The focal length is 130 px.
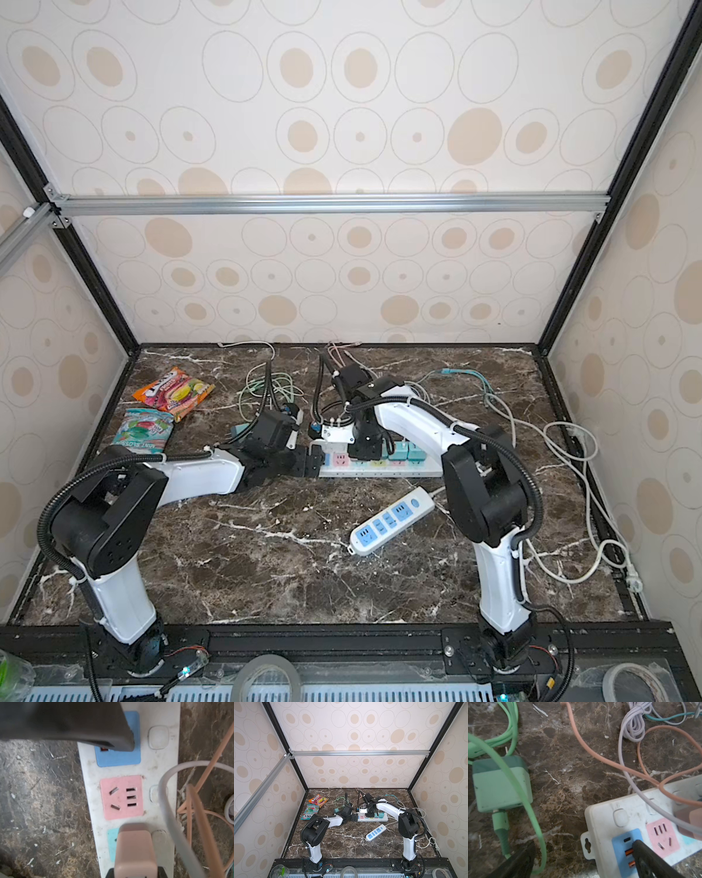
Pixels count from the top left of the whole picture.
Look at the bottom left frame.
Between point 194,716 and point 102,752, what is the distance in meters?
0.099

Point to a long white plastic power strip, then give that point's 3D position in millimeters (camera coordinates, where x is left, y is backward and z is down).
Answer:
[162,768], at (-38, -104, -16)

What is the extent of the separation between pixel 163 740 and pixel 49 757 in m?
0.100

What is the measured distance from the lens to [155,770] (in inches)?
4.11

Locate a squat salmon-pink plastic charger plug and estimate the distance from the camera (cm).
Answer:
(134, 852), 7.9 cm

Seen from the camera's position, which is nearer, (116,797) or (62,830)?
(116,797)

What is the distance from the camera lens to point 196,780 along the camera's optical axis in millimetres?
138

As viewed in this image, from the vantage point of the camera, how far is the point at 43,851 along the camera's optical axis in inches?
5.97

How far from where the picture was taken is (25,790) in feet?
0.447

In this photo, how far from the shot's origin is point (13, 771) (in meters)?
0.132

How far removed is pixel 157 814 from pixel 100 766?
0.061 meters

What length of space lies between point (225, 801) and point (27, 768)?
0.217 metres

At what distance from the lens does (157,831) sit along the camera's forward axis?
4.55 inches

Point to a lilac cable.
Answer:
(163, 799)

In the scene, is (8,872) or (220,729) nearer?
(220,729)

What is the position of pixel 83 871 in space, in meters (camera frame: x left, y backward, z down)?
(0.039, -0.160, 0.092)

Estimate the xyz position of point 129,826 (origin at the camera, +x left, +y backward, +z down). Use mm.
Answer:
(-11, -110, 29)

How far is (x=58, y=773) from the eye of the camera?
133 millimetres

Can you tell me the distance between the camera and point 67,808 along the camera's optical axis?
0.141m

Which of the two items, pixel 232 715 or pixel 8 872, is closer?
pixel 232 715
